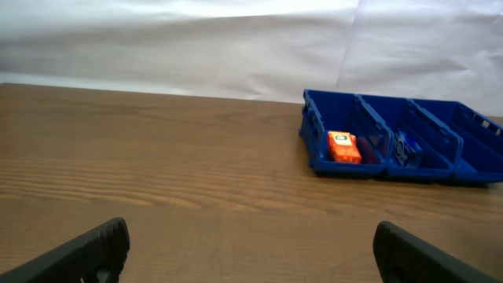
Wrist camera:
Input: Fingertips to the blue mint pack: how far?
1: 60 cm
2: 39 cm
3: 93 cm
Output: 2: 39 cm
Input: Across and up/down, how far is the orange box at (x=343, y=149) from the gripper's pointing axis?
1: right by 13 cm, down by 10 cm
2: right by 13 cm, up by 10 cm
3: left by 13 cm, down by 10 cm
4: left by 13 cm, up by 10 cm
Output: 1: right by 13 cm, down by 10 cm
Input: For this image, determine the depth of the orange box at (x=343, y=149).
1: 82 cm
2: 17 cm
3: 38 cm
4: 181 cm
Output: 3: 38 cm
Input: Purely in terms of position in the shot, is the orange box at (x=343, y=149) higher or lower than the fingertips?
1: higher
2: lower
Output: 1: higher
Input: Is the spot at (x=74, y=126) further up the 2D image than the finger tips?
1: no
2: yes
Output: 2: yes
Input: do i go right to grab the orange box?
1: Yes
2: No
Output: 1: Yes
